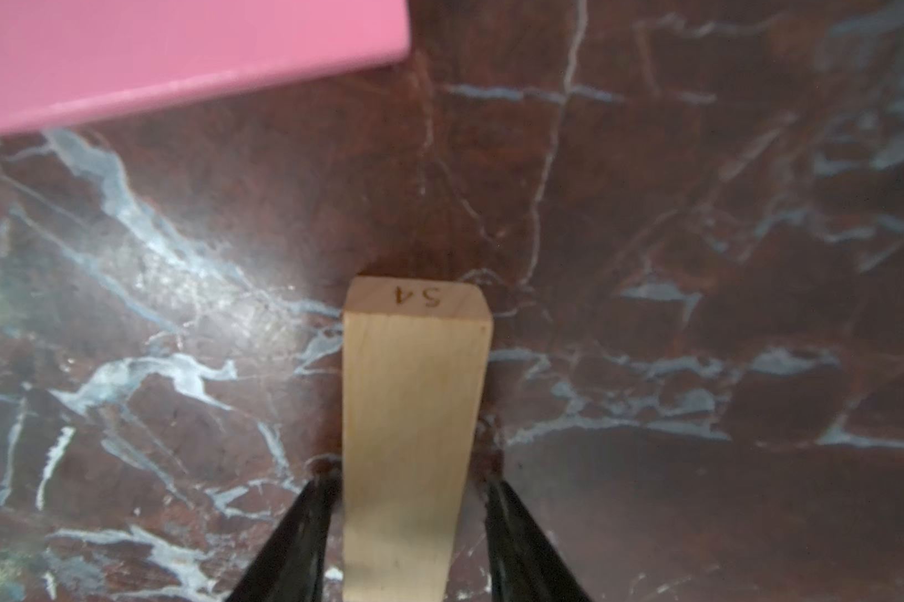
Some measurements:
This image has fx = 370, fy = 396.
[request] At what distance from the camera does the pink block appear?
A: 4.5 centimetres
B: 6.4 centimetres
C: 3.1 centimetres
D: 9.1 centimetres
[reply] A: 4.5 centimetres
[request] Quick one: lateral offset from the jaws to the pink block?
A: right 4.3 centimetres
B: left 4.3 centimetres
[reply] B: left 4.3 centimetres
